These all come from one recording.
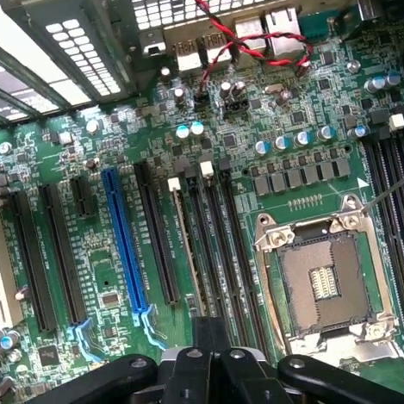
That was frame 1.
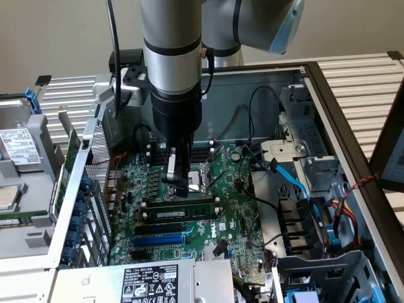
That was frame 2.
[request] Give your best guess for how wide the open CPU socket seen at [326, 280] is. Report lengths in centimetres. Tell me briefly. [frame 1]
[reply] The real-world width of the open CPU socket seen at [326, 280] is close to 7.7 cm.
